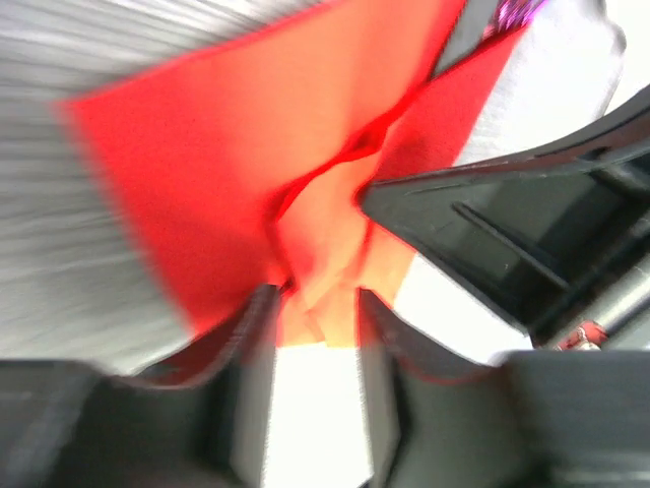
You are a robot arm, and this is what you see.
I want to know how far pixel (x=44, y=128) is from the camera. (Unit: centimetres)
8.3
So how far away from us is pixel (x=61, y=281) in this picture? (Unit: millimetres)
99
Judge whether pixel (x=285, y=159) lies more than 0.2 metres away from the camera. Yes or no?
No.
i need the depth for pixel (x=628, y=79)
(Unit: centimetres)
37.6
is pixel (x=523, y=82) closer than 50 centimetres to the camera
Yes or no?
Yes.
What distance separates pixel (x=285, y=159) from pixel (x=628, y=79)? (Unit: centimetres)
41.0
